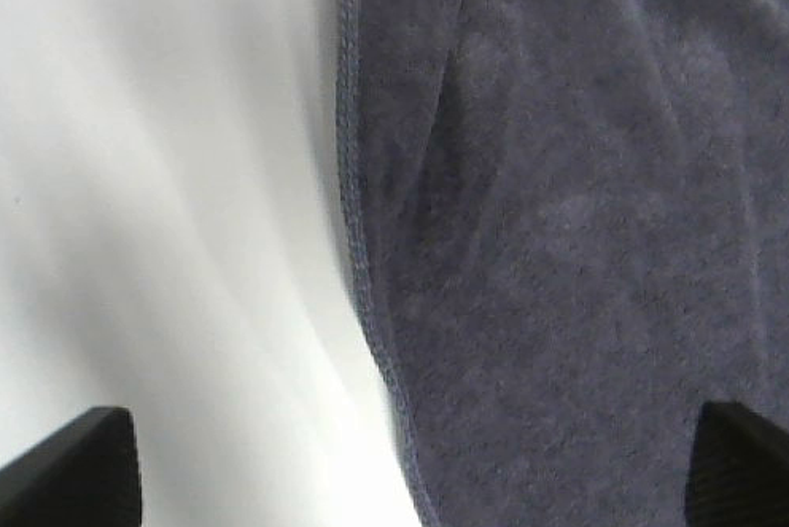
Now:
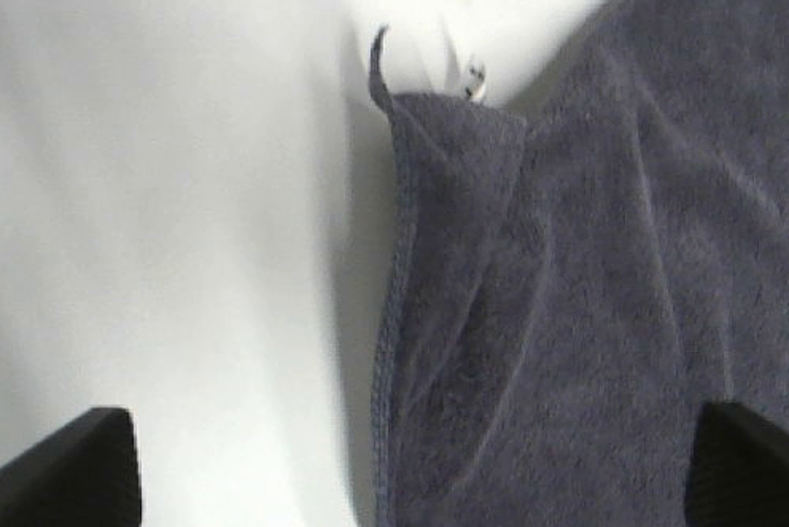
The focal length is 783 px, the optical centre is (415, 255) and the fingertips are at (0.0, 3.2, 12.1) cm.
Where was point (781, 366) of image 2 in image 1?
out of view
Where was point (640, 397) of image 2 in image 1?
[645, 209]
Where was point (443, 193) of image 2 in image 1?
out of view
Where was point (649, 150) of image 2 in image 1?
out of view
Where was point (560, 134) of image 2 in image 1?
out of view
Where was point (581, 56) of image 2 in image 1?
out of view
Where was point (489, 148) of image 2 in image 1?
out of view
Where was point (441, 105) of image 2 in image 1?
out of view
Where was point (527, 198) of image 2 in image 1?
out of view
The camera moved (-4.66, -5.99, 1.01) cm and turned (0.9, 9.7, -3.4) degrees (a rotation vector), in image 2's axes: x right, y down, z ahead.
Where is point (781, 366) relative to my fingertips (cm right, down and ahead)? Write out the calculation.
Same point in image 1: out of view, so can't triangulate
Estimated depth ≈ 31.5 cm
Right of the camera = (x - centre x) * depth / focal length = (781 - 415) * 31.5 / 783 = 14.7 cm
Down from the camera = (y - centre y) * depth / focal length = (366 - 255) * 31.5 / 783 = 4.5 cm
Offset = (right, down, depth) - fingertips = (14.7, 4.5, 31.5) - (0.0, 3.2, 12.1) = (14.7, 1.3, 19.4) cm
If I closed now, would that point be between the fingertips? no
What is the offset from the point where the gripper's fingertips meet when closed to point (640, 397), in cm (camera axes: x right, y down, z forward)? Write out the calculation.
Same point in image 1: (645, 209)
Lens distortion: small
Without the rotation = (645, 209) rotated by (-0.9, -9.7, 3.4) degrees = (508, 232)
Shift in y = 232 - 397 = -165 px
Pixels from centre = 232 - 255 = -23 px
Depth = (focal length * move down - pixels from centre * move ahead) / shift = (783 * (-5.99) - (-23) * 1.01) / (-165) = (-4690.17 - (-23.23)) / (-165) = -4666.94 / (-165) = 28.3 cm
Right of the camera = (x - centre x) * depth / focal length = (640 - 415) * 28.3 / 783 = 8.1 cm
Down from the camera = (y - centre y) * depth / focal length = (397 - 255) * 28.3 / 783 = 5.1 cm
Offset = (right, down, depth) - fingertips = (8.1, 5.1, 28.3) - (0.0, 3.2, 12.1) = (8.1, 1.9, 16.2) cm
If I closed now, would that point be between the fingertips? no
